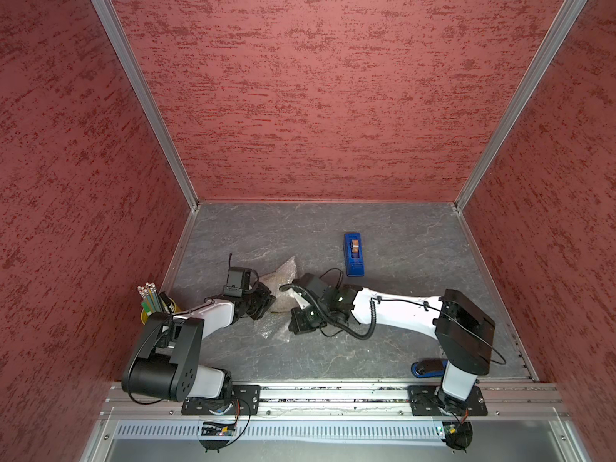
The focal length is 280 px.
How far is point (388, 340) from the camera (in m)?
0.865
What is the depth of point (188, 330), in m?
0.465
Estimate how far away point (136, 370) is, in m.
0.437
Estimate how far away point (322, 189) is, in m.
1.216
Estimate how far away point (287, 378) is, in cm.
79.4
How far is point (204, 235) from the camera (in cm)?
111.8
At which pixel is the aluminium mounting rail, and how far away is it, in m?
(277, 400), 0.767 m
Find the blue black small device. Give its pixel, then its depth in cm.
(427, 367), 76.7 cm
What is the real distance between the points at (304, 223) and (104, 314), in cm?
71.6
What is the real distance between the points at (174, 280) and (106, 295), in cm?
25.9
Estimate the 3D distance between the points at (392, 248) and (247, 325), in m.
0.601
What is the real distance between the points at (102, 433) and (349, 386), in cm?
64.8
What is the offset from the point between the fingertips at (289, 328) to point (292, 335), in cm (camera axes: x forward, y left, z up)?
6.5, -0.2, -4.5
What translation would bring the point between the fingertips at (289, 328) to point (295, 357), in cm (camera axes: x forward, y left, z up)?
2.5, -1.5, -9.4
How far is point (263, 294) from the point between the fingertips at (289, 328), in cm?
12.7
